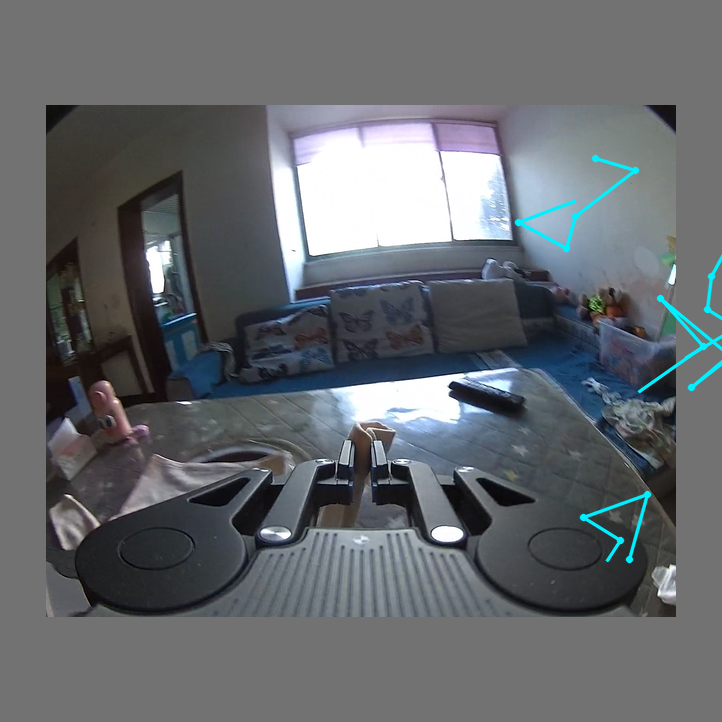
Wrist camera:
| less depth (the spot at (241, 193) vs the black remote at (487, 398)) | The black remote at (487, 398) |
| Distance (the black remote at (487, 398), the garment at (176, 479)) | 0.58 meters |
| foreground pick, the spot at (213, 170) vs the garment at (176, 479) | The garment at (176, 479) |
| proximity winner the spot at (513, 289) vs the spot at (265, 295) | The spot at (513, 289) |
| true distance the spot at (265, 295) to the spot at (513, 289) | 1.78 meters |
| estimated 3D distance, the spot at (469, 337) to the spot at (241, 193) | 1.94 meters |
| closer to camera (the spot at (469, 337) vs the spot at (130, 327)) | The spot at (469, 337) |
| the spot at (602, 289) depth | 1.25 meters |
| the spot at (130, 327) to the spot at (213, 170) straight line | 1.66 meters |
